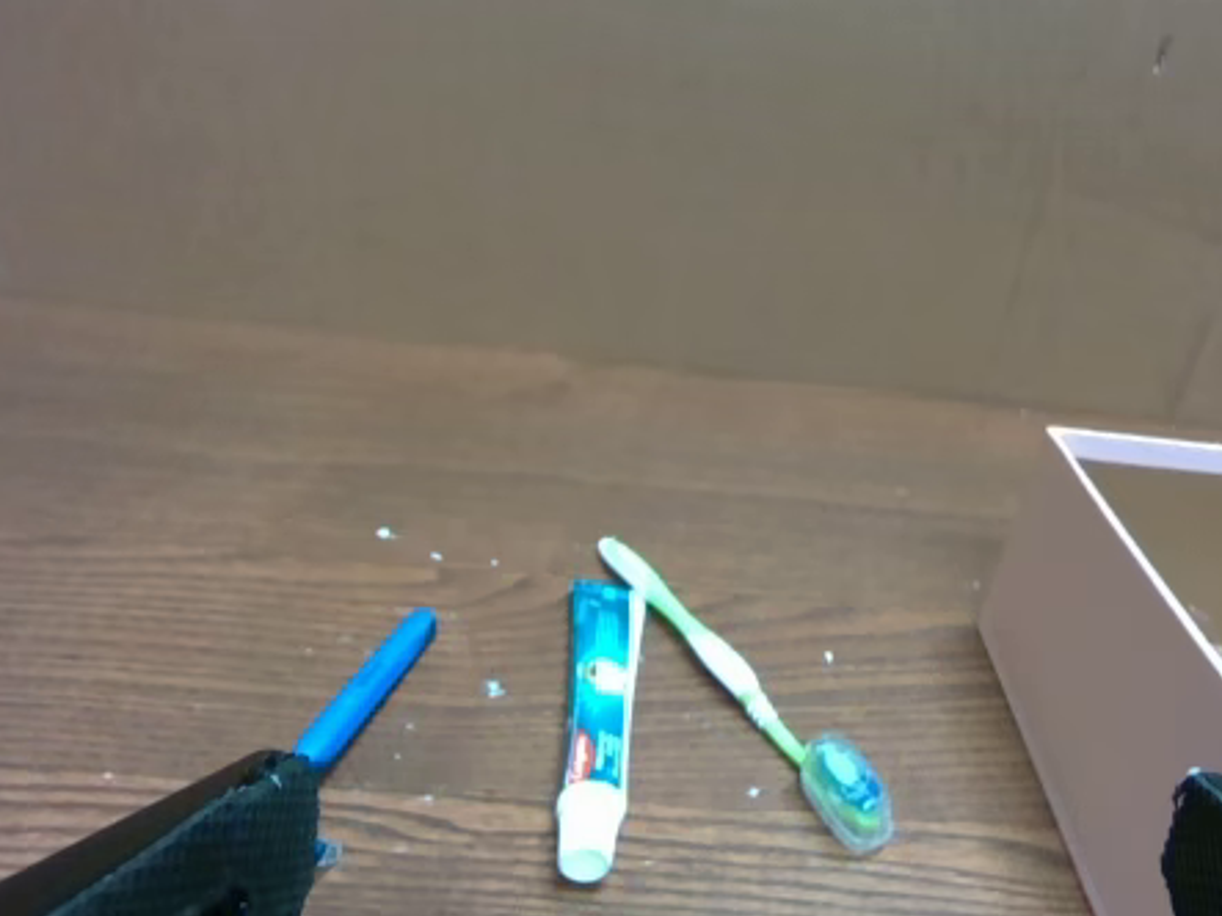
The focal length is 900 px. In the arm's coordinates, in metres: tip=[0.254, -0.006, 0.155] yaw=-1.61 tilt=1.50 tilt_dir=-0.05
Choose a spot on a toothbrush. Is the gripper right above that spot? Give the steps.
Toothbrush: pixel (839, 779)
Where the gripper would land: below the image
Gap right in the image: about 0.056 m
Gap up in the image: about 0.144 m
Image right, in the arm's axes = (cos(yaw), sin(yaw)) = (cos(-1.61), sin(-1.61)) = (-0.039, -0.999)
Image up, in the arm's axes = (-sin(yaw), cos(yaw)) = (0.999, -0.039)
Move = gap right * image right + gap up * image up = 0.056 * (-0.039, -0.999) + 0.144 * (0.999, -0.039) = (0.142, -0.062) m
New position = tip + move = (0.254, -0.006) + (0.142, -0.062) = (0.396, -0.068) m
Distance to move = sqrt(0.142^2 + (-0.062)^2) = 0.155 m
Lined up (within 0.02 m)? 0.155 >= 0.02, so no
